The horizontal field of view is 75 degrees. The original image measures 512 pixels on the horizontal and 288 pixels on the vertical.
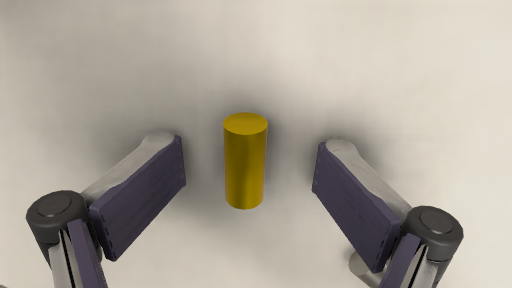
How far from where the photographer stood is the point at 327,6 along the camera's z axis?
0.340ft

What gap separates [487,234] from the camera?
15.9 centimetres

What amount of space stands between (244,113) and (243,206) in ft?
0.120

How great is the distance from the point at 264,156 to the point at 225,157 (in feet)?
0.047

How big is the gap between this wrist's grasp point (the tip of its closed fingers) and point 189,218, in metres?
0.046

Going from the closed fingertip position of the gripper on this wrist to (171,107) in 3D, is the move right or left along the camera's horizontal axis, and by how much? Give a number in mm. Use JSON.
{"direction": "left", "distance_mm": 29}

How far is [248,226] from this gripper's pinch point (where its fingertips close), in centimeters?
4.0

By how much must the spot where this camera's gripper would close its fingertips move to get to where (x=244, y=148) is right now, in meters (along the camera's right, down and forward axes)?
(-0.001, -0.006, -0.021)

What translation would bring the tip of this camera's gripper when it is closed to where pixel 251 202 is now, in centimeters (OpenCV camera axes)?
(0.1, 1.6, -0.6)

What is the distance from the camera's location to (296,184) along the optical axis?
0.145 meters

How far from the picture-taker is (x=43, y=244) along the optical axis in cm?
9.3

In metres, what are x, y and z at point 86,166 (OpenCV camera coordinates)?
(-0.072, 0.010, 0.142)

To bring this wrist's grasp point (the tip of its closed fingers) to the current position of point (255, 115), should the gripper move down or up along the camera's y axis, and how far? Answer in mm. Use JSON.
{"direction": "up", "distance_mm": 18}

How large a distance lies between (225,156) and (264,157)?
14 millimetres

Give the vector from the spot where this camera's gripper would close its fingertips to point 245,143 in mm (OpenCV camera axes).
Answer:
(-1, -8, -22)

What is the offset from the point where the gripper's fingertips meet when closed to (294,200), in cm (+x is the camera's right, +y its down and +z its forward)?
(2.0, 1.8, 1.4)

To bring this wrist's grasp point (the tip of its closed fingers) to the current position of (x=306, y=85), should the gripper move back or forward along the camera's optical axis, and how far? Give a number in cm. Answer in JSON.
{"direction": "back", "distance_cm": 1.8}

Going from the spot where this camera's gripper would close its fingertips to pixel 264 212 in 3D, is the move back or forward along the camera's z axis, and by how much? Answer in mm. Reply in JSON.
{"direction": "forward", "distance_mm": 18}

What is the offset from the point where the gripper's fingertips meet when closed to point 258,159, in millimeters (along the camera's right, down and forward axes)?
(3, -2, -16)

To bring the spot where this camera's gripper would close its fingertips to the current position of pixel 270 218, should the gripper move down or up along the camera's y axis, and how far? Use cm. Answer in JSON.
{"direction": "down", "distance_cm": 2.8}
